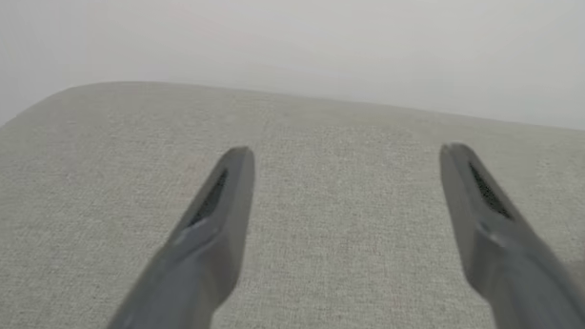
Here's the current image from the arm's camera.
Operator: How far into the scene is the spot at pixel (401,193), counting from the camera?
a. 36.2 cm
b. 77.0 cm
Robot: a. 36.2 cm
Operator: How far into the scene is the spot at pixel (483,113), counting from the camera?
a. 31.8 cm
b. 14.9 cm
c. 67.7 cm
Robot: c. 67.7 cm
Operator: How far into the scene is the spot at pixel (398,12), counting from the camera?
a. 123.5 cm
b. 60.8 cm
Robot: b. 60.8 cm
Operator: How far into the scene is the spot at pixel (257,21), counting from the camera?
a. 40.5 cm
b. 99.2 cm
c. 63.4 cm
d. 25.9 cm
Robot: c. 63.4 cm
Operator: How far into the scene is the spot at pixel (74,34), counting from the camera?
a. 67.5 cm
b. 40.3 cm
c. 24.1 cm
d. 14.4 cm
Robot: a. 67.5 cm
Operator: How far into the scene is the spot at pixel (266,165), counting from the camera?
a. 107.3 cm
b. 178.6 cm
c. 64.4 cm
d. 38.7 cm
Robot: d. 38.7 cm
